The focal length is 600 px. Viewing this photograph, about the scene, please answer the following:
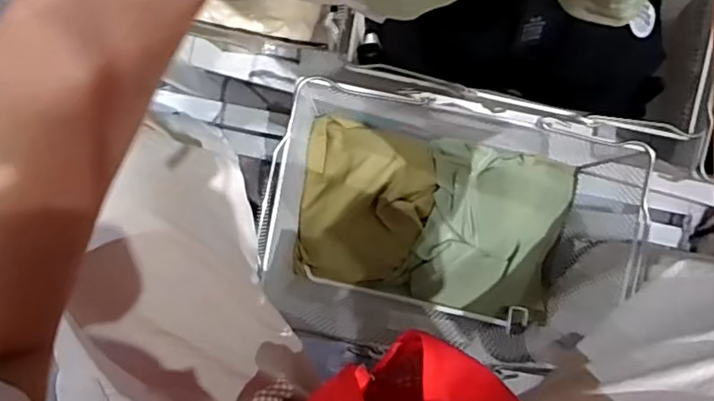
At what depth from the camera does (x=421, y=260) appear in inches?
26.24

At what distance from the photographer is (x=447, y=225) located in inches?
26.02

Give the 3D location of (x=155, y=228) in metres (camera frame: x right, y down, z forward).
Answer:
(-0.121, 0.017, 0.361)

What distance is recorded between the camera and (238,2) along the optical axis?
0.524 meters

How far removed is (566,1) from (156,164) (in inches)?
10.98

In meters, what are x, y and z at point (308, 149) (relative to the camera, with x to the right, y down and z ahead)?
(-0.053, -0.055, 0.648)

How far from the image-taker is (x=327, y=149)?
649mm

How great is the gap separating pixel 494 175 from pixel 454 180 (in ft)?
0.153

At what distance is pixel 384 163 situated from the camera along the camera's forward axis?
2.040 feet

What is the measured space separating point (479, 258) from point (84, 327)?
42.2 cm

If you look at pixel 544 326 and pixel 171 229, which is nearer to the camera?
pixel 171 229

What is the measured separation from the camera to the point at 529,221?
0.639m

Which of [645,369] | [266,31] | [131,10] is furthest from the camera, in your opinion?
[266,31]

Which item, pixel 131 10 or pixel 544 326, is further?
pixel 544 326

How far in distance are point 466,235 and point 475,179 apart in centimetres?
6.3

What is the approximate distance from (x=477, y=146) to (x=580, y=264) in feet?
0.712

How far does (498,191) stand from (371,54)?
199 mm

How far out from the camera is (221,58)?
0.686 meters

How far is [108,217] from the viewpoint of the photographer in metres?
0.342

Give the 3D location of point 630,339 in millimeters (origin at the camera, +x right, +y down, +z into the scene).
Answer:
(226, 115, 497)

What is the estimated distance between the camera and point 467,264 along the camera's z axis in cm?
65.8

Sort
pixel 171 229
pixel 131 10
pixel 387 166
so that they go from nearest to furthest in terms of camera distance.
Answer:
pixel 131 10 < pixel 171 229 < pixel 387 166

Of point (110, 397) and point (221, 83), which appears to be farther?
point (221, 83)
